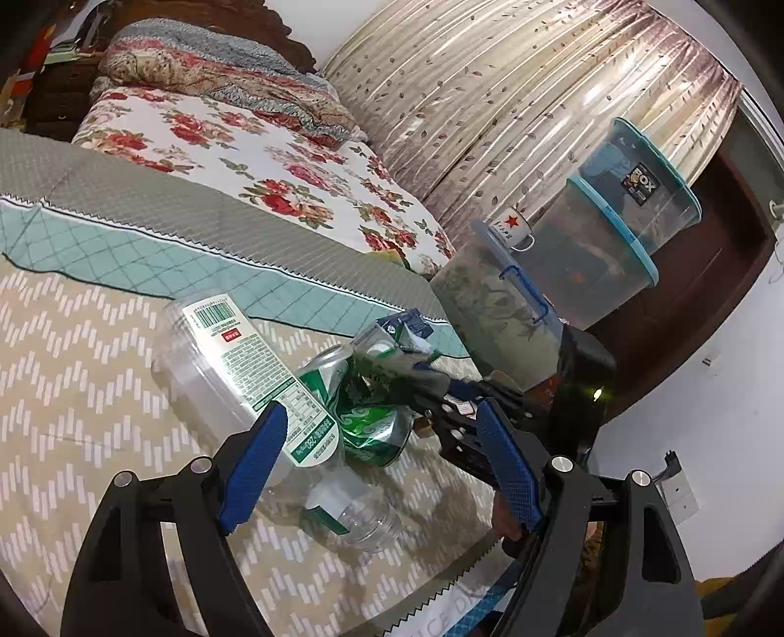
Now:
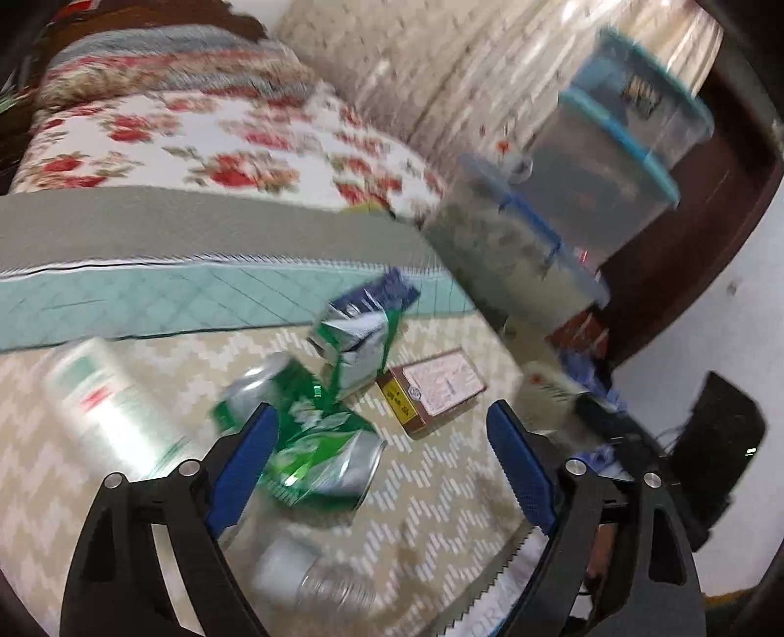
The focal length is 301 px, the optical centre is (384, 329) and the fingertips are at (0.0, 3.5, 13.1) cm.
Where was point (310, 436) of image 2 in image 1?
[360, 407]
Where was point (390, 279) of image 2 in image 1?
[413, 315]
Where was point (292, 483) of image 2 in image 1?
[354, 435]
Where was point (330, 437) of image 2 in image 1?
[377, 407]
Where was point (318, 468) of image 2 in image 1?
[370, 427]
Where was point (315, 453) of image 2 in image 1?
[366, 417]
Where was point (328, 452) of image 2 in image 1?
[377, 417]
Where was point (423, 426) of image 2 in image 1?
[428, 426]
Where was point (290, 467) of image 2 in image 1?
[349, 426]
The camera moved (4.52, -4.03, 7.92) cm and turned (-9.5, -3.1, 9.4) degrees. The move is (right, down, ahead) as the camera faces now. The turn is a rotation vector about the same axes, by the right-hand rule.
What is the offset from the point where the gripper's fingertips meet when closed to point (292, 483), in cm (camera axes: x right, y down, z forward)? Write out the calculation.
Same point in image 1: (354, 435)
Lens distortion: too large to triangulate
Estimated depth ≈ 13.5 cm
Right of the camera ≈ -4.7 cm
Down from the camera ≈ 7.9 cm
Offset = (right, down, depth) − fingertips = (-4.7, 7.9, 13.5) − (0.0, 3.5, 13.1) = (-4.7, 4.4, 0.4) cm
Between the fingers? no
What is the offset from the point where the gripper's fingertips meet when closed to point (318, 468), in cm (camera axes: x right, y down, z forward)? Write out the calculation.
Same point in image 1: (370, 427)
Lens distortion: too large to triangulate
Estimated depth ≈ 14.3 cm
Right of the camera ≈ -3.5 cm
Down from the camera ≈ 7.3 cm
Offset = (right, down, depth) − fingertips = (-3.5, 7.3, 14.3) − (0.0, 3.5, 13.1) = (-3.5, 3.8, 1.2) cm
Between the fingers? no
